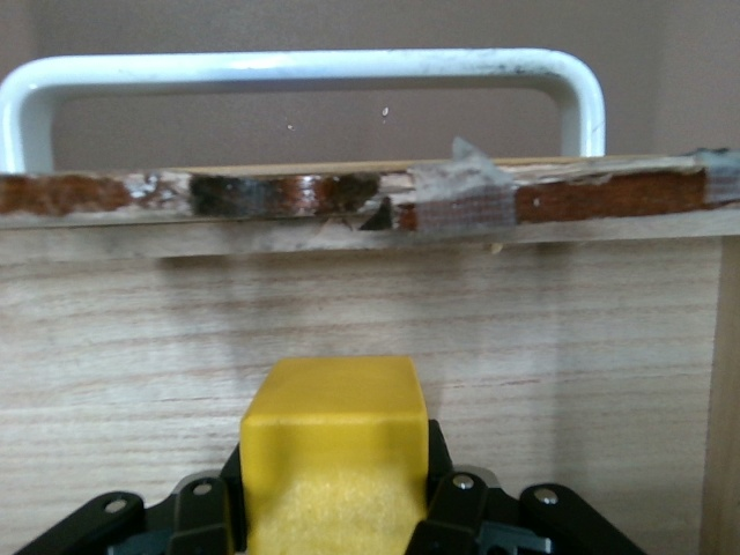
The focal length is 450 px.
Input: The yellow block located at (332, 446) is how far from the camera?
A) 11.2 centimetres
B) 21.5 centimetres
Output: A
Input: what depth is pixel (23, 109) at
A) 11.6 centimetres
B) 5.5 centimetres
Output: A
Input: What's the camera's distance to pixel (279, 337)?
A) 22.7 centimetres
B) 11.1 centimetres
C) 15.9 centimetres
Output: C
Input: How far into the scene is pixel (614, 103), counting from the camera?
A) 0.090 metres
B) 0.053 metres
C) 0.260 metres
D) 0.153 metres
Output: C
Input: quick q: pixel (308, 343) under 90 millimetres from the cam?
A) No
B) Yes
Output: A
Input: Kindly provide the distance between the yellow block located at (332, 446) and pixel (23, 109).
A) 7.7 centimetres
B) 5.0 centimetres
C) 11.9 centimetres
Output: C
